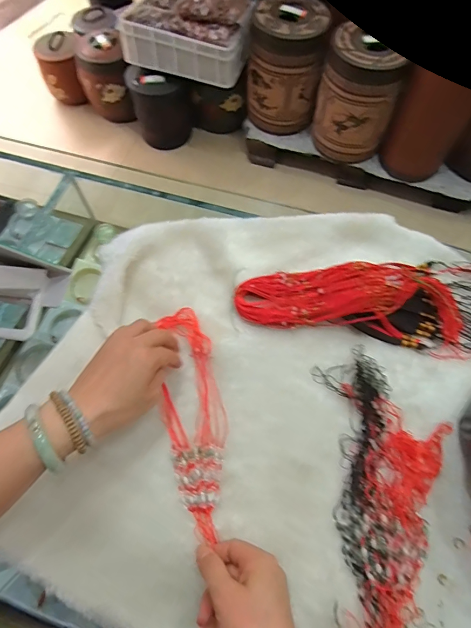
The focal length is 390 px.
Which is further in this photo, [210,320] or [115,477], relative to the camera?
[210,320]

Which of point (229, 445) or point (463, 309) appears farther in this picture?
point (463, 309)

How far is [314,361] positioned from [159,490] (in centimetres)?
22.8

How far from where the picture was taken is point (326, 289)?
0.479 meters

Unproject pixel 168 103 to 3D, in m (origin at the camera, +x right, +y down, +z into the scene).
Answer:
(-0.293, -0.923, 1.699)

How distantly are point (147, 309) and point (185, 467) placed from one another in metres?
0.198

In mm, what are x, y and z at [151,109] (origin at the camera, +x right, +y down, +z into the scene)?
(-373, -914, 1731)

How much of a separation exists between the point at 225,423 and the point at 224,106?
1.661 meters

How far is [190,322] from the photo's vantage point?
49.1 centimetres

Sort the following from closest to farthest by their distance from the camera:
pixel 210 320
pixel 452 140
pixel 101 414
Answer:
pixel 101 414
pixel 210 320
pixel 452 140

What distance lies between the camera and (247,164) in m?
1.805

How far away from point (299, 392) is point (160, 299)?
209 mm

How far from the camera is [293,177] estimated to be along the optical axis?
5.743 ft

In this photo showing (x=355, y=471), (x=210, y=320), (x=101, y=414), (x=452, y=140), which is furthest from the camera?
(x=452, y=140)

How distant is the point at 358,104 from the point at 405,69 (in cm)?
17.5

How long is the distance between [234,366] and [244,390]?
3.1 centimetres

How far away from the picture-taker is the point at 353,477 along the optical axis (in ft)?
1.368

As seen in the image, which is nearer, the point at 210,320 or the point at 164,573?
the point at 164,573

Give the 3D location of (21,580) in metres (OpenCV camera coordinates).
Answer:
(-0.232, 0.290, 0.427)

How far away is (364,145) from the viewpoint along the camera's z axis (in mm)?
1533

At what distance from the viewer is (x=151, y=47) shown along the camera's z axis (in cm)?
149.3

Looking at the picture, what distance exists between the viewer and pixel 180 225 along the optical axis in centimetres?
54.9

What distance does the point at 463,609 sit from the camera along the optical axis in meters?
0.366
